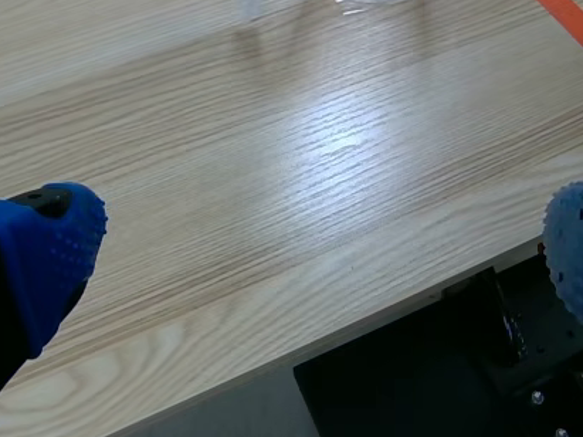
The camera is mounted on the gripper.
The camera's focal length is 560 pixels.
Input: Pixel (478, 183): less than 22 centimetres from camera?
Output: No.
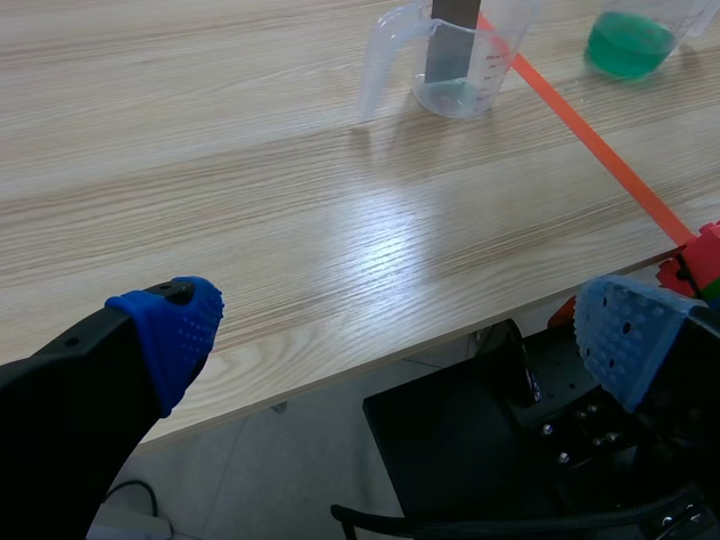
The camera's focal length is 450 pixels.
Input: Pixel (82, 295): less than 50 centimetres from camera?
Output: Yes.
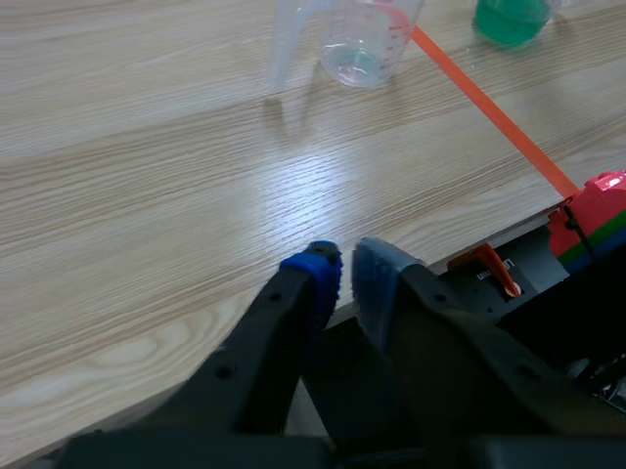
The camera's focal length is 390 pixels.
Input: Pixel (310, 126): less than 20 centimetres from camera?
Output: No.
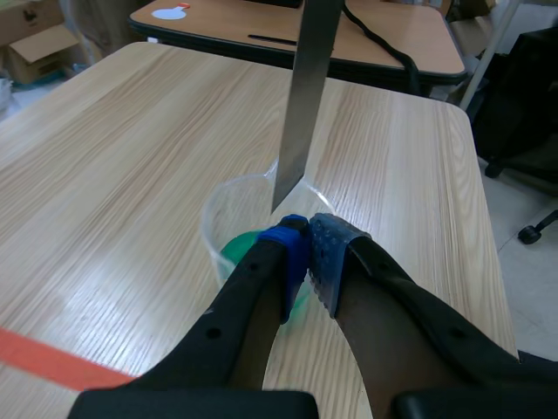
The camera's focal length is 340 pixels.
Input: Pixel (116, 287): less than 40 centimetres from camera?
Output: Yes.
